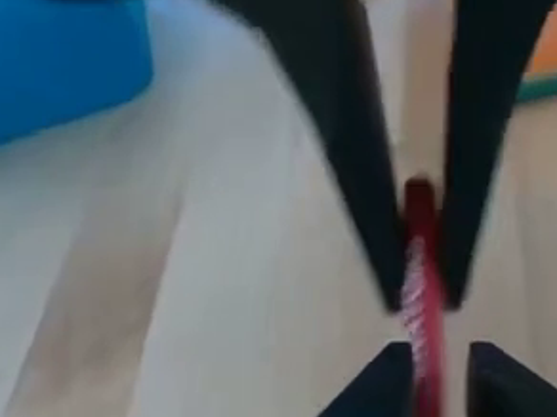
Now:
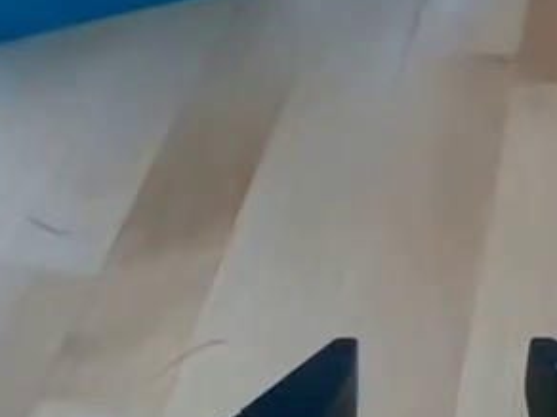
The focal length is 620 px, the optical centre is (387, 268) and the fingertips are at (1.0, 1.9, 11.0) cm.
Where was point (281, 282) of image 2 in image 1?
[196, 403]
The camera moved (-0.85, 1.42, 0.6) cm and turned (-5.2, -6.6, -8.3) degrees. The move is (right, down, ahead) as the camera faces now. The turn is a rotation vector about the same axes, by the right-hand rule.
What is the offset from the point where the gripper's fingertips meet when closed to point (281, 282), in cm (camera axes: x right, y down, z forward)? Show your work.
Match in image 1: (196, 403)
Lens distortion: small
With the camera's turn undone = (196, 403) rotated by (5.2, 6.6, 8.3) degrees = (261, 320)
Disparity in y = 320 - 282 = 38 px
Pixels from centre = 320 - 268 = 52 px
Depth = (focal length × move down - pixels from centre × move ahead) / disparity = (620 × 1.42 - 52 × 0.6) / 38 = (880.4 - 31.2) / 38 = 849.2 / 38 = 22.3 cm
Right of the camera = (x - centre x) × depth / focal length = (281 - 387) × 22.3 / 620 = -3.8 cm
Down from the camera = (y - centre y) × depth / focal length = (282 - 268) × 22.3 / 620 = 0.5 cm
Offset = (right, down, depth) - fingertips = (-3.8, 0.5, 22.3) - (1.0, 1.9, 11.0) = (-4.8, -1.4, 11.3) cm
Is that point where the fingertips would close? no
